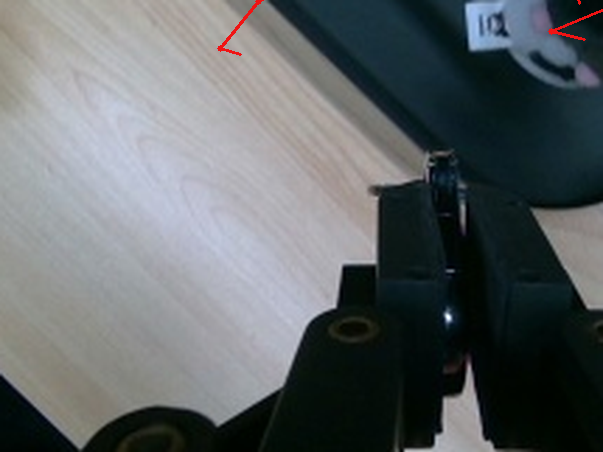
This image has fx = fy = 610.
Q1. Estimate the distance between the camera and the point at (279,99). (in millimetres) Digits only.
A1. 303

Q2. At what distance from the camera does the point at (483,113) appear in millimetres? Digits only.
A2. 284

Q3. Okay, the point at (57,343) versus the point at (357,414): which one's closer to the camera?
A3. point at (357,414)

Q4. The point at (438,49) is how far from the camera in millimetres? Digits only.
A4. 286

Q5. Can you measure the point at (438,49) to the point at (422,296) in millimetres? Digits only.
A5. 235

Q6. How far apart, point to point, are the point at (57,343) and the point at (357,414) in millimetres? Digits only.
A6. 303

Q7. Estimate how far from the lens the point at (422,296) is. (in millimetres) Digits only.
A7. 76

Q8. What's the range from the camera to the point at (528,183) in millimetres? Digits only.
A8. 283

